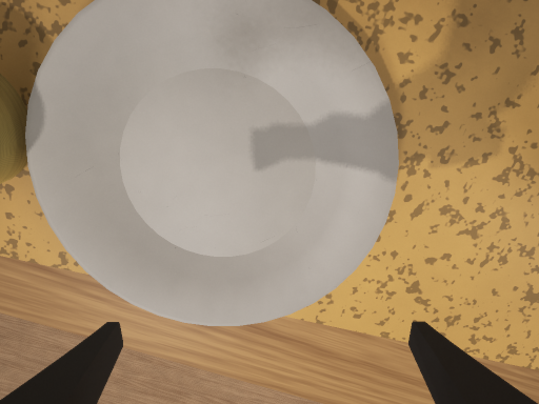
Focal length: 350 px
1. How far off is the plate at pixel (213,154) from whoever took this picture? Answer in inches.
About 9.1 inches.
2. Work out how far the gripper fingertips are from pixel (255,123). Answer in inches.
About 5.3 inches.
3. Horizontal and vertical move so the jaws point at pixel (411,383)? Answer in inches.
Right: 5.0 inches and down: 6.7 inches.
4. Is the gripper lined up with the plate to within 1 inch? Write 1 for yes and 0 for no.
0
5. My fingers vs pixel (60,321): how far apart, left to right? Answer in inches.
Left: 6.6 inches.
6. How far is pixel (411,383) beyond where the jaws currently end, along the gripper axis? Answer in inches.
About 5.1 inches.
